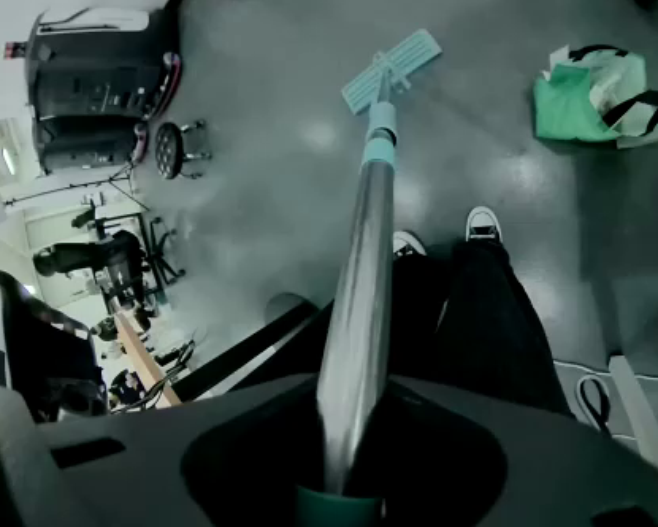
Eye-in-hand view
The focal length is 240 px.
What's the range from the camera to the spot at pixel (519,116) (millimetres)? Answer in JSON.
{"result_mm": 491}
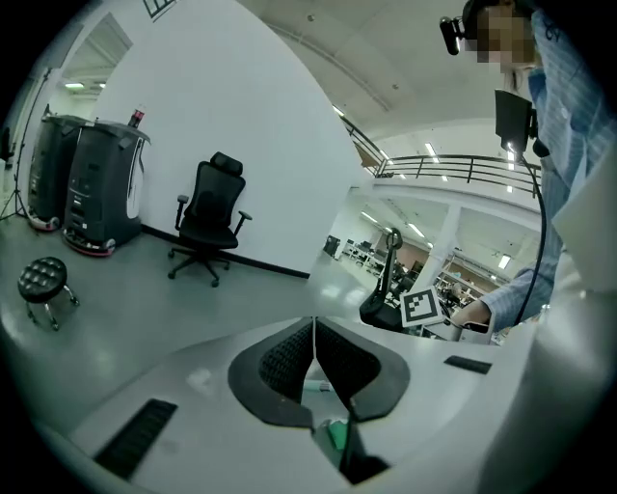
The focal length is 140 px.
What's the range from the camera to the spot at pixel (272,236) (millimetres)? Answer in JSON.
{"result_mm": 1835}
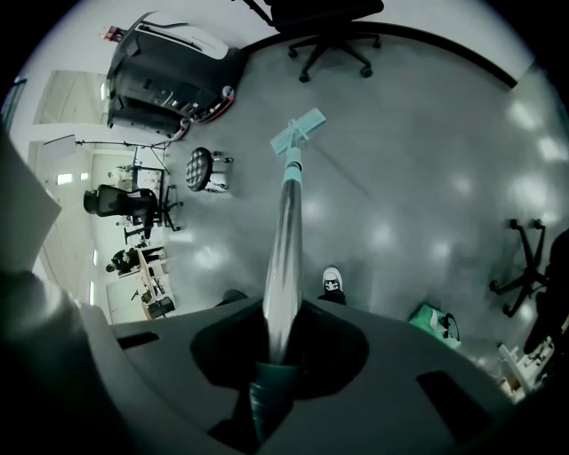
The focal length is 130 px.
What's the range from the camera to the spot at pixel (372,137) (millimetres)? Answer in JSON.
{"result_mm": 548}
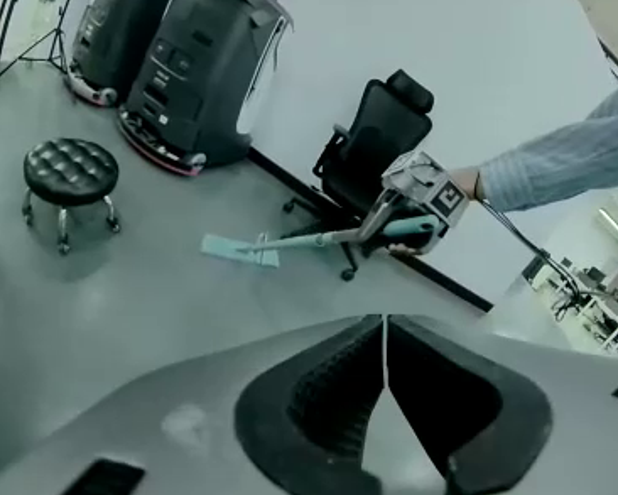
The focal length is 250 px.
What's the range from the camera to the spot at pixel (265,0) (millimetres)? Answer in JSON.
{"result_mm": 953}
